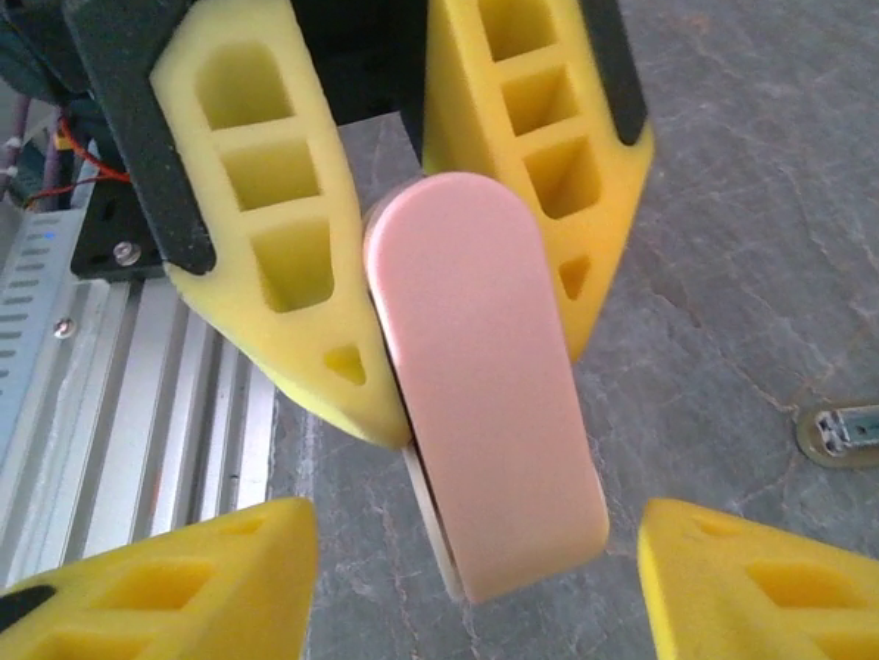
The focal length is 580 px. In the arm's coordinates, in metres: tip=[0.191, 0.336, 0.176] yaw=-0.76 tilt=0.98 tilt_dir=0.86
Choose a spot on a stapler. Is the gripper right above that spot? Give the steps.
Stapler: at (485, 404)
Going straight down, the gripper lands at: (479, 525)
Offset right in the image ≈ 0.002 m
Offset up in the image ≈ 0.011 m
Image right, in the arm's axes = (cos(yaw), sin(yaw)) = (cos(-0.76), sin(-0.76)) = (0.725, -0.689)
Image up, in the arm's axes = (-sin(yaw), cos(yaw)) = (0.689, 0.725)
Move = offset right * image right + offset up * image up = 0.002 * (0.725, -0.689) + 0.011 * (0.689, 0.725) = (0.009, 0.007) m
Target = tip + move = (0.191, 0.336) + (0.009, 0.007) = (0.200, 0.343) m
Length of the move = sqrt(0.009^2 + 0.007^2) = 0.011 m
Lined up (within 0.02 m)? 0.011 < 0.02, so yes
